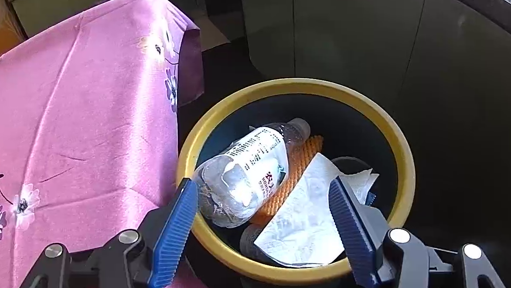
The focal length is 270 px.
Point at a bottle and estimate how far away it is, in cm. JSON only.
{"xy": [234, 182], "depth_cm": 22.9}
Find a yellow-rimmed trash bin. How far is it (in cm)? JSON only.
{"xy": [352, 124], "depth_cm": 32.1}
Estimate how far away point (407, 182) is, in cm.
23.0
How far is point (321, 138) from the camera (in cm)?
35.4
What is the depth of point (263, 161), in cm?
25.3
